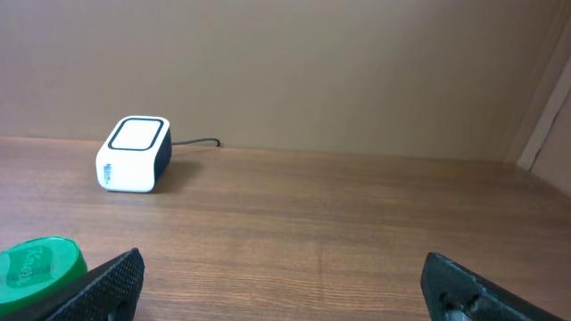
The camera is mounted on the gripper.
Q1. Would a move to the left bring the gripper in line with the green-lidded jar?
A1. yep

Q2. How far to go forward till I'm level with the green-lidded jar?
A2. ~3.5 inches

